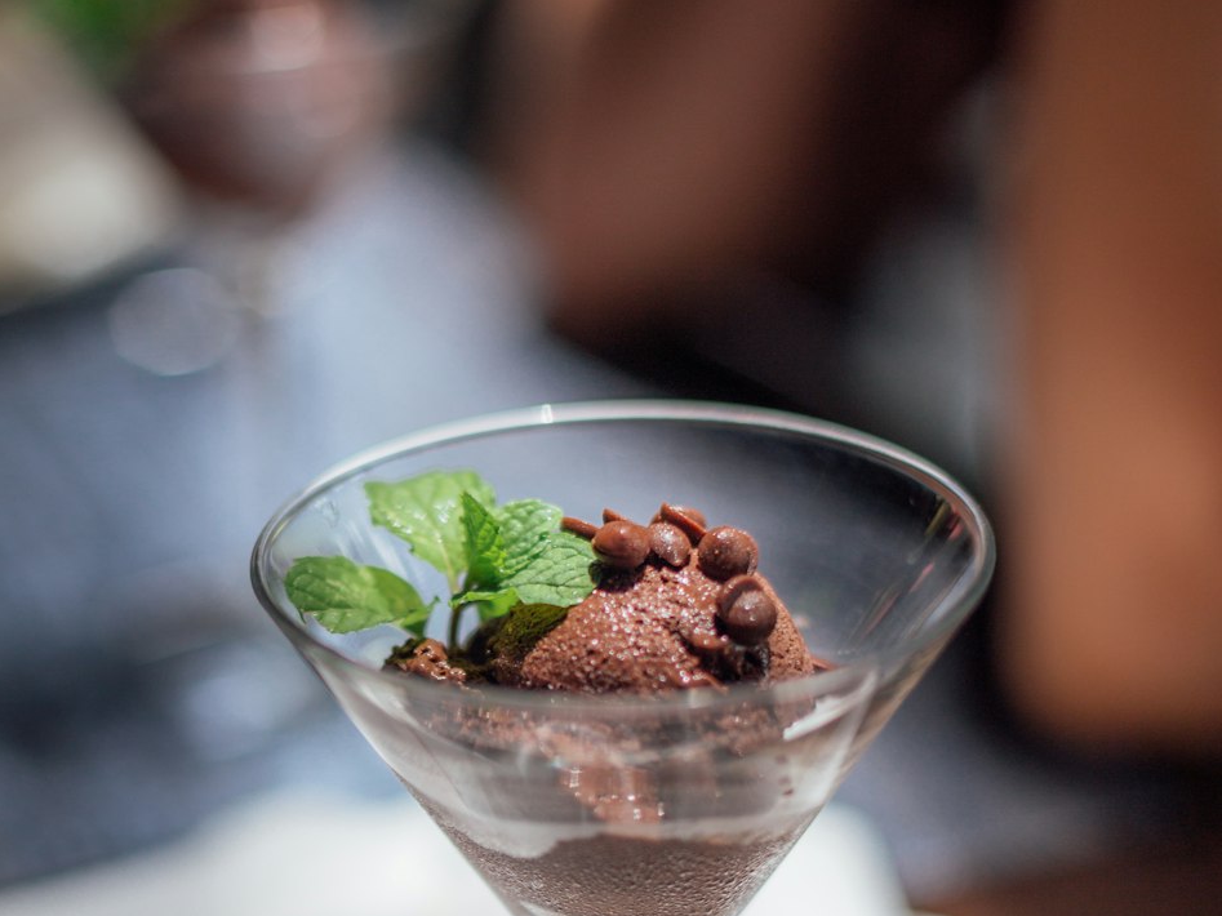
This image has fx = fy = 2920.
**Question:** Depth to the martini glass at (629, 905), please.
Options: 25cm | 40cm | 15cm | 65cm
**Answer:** 40cm

